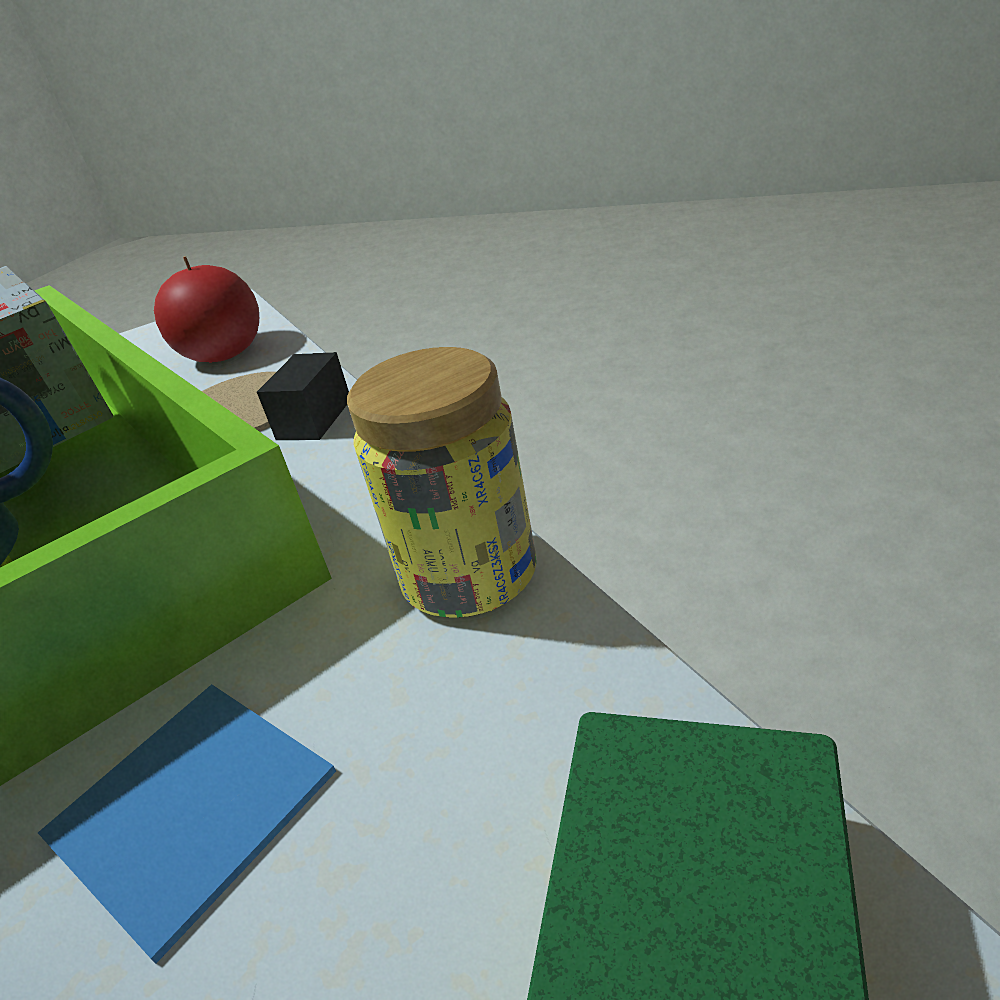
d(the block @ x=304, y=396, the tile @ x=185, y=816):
10.1 in.
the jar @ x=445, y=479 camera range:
10.5 in.
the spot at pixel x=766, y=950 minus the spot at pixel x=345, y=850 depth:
-3.0 in.
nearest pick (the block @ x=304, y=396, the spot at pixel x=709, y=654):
The block @ x=304, y=396.
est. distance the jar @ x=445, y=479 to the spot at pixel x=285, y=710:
4.4 in.
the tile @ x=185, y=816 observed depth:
10.0 in.
